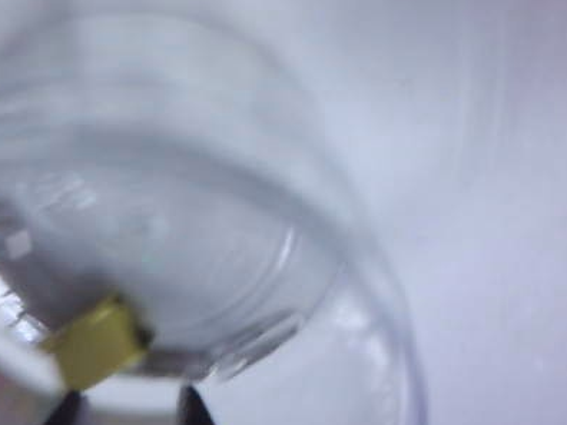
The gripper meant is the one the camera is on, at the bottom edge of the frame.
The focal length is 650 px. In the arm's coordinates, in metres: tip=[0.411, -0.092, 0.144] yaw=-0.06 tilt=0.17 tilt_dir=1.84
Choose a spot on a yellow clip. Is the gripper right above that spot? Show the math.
Yellow clip: at (103, 341)
Where the gripper would land: (176, 219)
Error right in the picture ≈ -0.017 m
Error up in the picture ≈ -0.032 m
Picture right, in the arm's axes = (cos(yaw), sin(yaw)) = (cos(-0.06), sin(-0.06)) = (0.998, -0.060)
Picture up, in the arm's axes = (-sin(yaw), cos(yaw)) = (0.060, 0.998)
Move = error right · picture right + error up · picture up = -0.017 · (0.998, -0.060) + (-0.032) · (0.060, 0.998) = (-0.019, -0.031) m
Target = tip + move = (0.411, -0.092) + (-0.019, -0.031) = (0.392, -0.123) m
Distance to move = √((-0.019)² + (-0.031)²) = 0.036 m
Lined up (within 0.02 m)? 0.036 ≥ 0.02, so no
